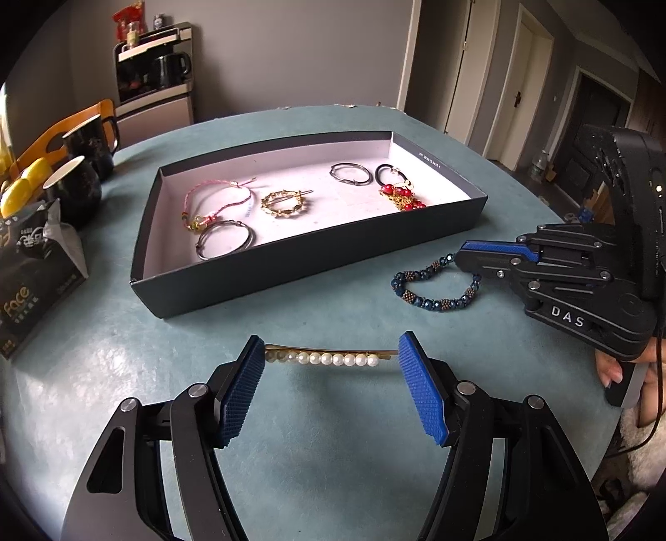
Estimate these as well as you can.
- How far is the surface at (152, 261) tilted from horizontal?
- ~86 deg
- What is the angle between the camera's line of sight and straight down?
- ~42 deg
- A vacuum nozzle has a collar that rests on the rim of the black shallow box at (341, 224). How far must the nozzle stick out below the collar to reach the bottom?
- ~1.5 inches
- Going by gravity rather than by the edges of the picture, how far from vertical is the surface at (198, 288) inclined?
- ~2 deg
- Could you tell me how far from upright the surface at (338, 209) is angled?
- ~89 deg
